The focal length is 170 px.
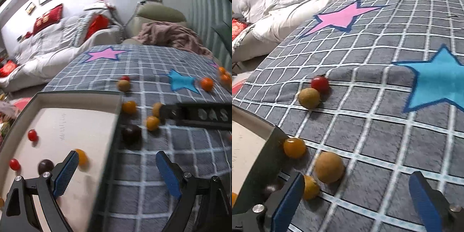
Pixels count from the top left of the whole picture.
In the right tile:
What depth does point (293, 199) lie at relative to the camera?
0.276 feet

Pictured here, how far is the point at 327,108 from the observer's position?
19.3cm

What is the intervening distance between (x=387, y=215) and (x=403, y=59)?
0.591ft

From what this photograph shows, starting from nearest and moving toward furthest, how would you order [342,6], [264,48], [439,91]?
1. [439,91]
2. [342,6]
3. [264,48]

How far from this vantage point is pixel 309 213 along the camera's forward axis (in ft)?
0.419

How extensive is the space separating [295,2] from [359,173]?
188.2 centimetres

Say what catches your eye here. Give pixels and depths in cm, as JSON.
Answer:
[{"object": "small yellow-orange tomato-like fruit", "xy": [310, 187], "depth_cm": 12.8}, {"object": "tan round fruit", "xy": [329, 167], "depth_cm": 13.0}]

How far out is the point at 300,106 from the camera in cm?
21.2

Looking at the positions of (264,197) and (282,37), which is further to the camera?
(282,37)

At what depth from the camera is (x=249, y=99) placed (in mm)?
282

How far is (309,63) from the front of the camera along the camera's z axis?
0.890ft

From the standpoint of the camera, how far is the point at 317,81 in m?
0.198

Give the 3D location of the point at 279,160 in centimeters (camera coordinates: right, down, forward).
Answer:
(-7.3, 4.6, 16.3)

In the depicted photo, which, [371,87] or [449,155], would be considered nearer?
[449,155]

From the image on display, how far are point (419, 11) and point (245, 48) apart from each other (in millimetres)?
2006

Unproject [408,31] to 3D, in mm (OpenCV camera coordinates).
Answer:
(97, -143, 239)

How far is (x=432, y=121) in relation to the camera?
13.9 cm

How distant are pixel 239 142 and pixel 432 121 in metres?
0.259
